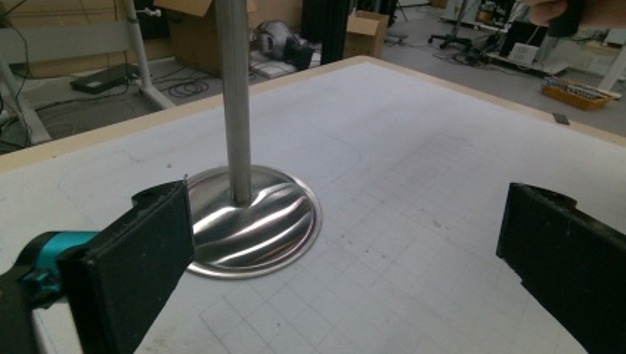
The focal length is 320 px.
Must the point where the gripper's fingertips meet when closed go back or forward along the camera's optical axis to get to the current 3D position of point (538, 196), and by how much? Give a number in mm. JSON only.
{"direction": "back", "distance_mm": 43}

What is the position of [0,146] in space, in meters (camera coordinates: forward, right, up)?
(1.387, -1.360, 0.132)

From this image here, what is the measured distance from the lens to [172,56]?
2436 mm

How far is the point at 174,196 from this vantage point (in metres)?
0.080

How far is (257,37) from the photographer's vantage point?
2.557 metres

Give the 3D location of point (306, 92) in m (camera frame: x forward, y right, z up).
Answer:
(0.549, -0.012, 0.145)

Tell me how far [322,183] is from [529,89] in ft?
10.236

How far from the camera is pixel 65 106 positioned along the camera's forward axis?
1.714 meters

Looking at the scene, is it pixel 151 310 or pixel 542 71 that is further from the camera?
pixel 542 71

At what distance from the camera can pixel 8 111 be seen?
4.903 feet

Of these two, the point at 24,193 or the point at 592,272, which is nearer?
the point at 592,272

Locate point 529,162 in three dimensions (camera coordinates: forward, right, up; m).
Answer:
(0.423, 0.287, 0.019)

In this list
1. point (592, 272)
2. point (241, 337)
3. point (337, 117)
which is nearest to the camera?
point (592, 272)

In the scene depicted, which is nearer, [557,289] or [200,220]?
[557,289]

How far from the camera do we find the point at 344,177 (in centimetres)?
35.9

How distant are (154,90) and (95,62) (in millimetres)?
577

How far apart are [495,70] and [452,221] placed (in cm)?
341.6

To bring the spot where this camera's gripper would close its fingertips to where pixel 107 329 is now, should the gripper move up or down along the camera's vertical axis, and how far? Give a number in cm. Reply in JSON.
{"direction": "down", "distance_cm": 2.0}

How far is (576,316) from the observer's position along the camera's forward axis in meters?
0.066

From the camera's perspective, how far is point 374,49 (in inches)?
102.55

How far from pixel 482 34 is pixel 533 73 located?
92.7 centimetres

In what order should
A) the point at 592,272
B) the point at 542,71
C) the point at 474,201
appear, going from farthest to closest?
the point at 542,71 > the point at 474,201 > the point at 592,272

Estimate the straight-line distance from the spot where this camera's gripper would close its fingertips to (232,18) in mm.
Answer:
151

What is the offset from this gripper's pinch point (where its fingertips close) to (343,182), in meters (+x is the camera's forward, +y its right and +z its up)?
(0.239, 0.023, 0.002)

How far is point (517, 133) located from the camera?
495 millimetres

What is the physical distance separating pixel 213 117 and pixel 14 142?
1533 millimetres

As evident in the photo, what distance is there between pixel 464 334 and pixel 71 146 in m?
0.431
